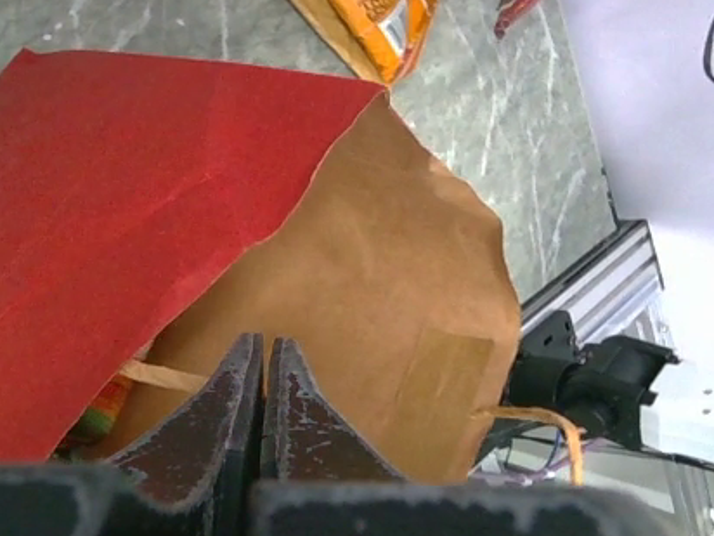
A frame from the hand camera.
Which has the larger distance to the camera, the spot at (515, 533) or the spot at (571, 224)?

the spot at (571, 224)

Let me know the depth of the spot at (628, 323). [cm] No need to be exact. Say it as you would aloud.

eighty-two centimetres

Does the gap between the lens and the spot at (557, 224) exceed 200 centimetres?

no

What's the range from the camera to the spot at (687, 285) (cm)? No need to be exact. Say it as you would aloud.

eighty-four centimetres

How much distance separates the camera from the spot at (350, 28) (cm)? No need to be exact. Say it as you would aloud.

fifty-three centimetres

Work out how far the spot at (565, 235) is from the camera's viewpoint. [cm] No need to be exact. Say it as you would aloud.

seventy-four centimetres

